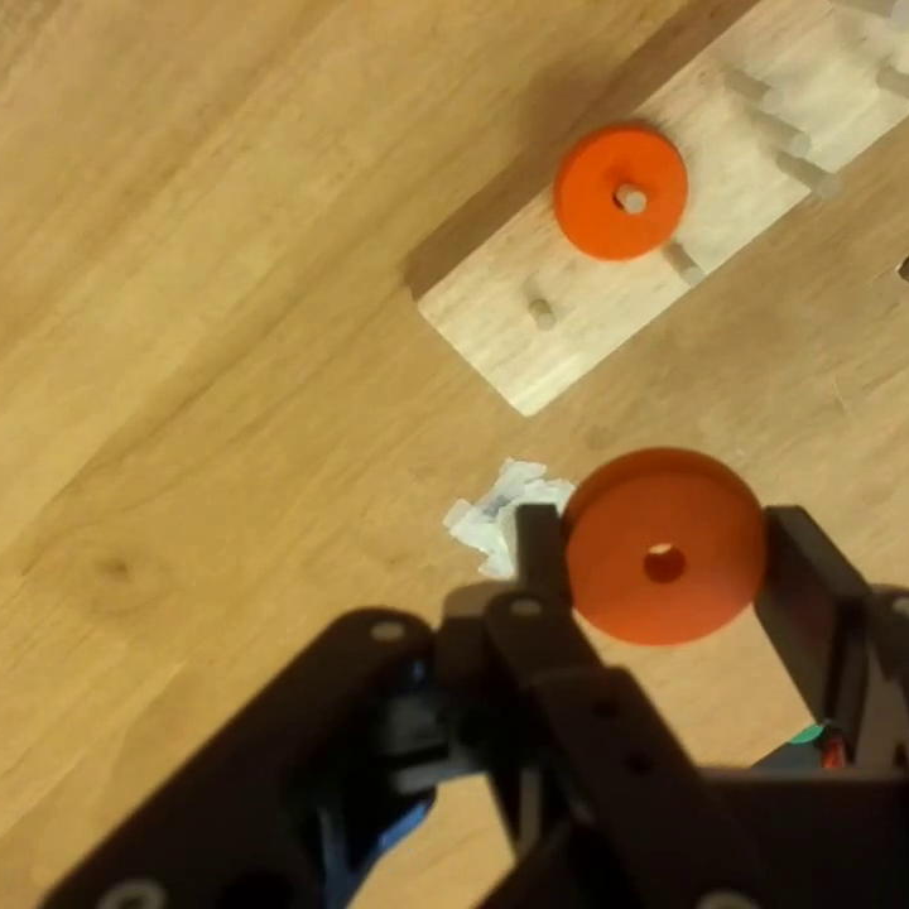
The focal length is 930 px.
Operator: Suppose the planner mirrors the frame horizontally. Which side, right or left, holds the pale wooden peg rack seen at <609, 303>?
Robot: Left.
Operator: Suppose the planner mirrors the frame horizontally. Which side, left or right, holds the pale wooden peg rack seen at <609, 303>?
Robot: Left.
